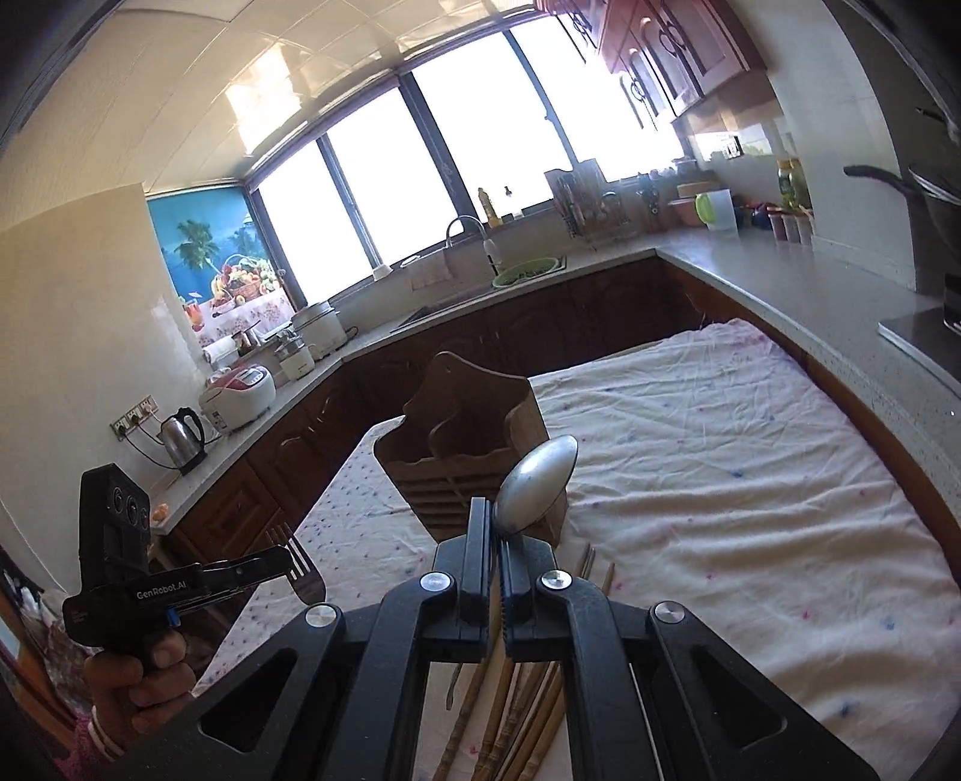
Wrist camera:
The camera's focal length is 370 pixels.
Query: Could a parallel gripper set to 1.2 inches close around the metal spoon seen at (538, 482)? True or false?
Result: True
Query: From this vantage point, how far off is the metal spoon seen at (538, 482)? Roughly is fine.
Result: Looking through the camera, the metal spoon seen at (538, 482) is about 4 inches away.
